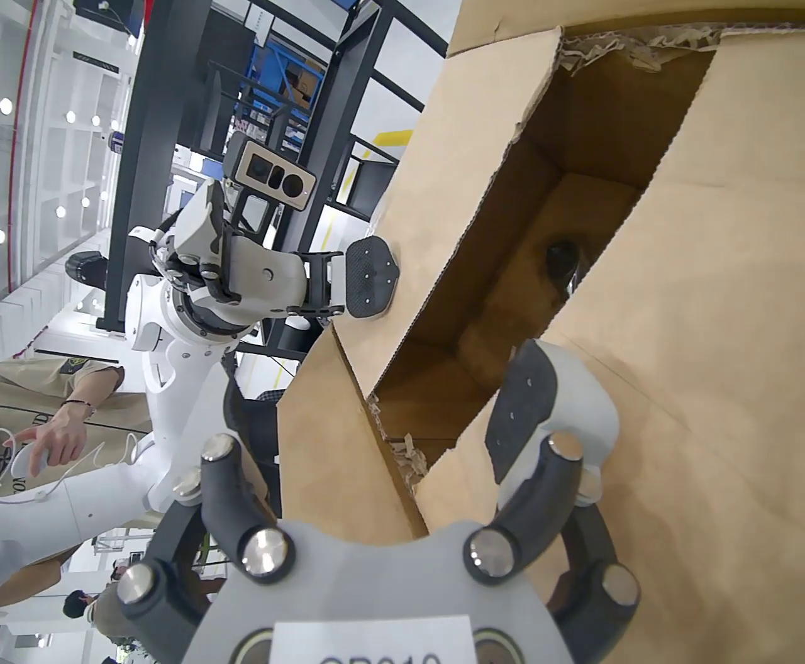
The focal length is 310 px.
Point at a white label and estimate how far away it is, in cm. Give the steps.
Location: (417, 639)
Edge pixels: (272, 639), (473, 639)
Size in pixels = 473 − 272 = 201 px
Real size ≈ 3.2 cm
Distance from the camera = focal length × real size / size in pixels = 310 × 3.2 / 201 = 4.9 cm
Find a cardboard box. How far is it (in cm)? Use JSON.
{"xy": [675, 171], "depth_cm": 8.7}
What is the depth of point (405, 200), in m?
0.217
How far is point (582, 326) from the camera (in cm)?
10.6
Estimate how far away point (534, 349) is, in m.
0.093
